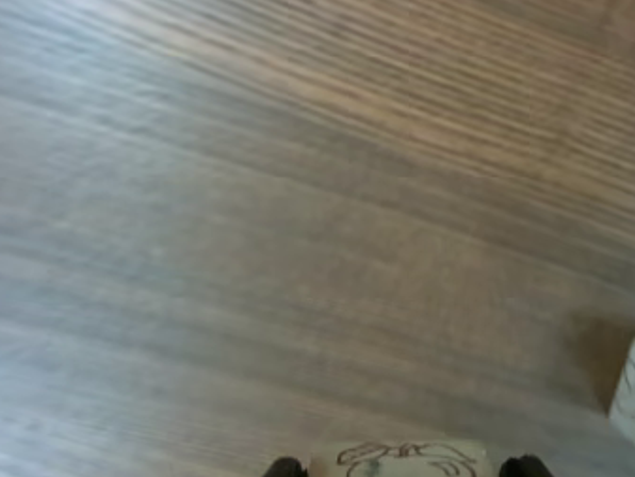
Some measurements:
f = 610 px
The distance from the camera to pixel (492, 247) comes out to 0.196 meters.
The distance of pixel (228, 93) from pixel (106, 306) is about 0.078 meters.
From the viewpoint of this photo, pixel (607, 57) is 0.189 meters away.
The estimated distance from pixel (492, 247) to pixel (421, 93) is 0.055 meters.
The distance between the lens and pixel (127, 59) is 0.197 meters.
The distance separating pixel (362, 148) and pixel (127, 59) is roughly 0.075 meters.
The estimated depth of pixel (362, 148) from the camera is 0.196 meters.
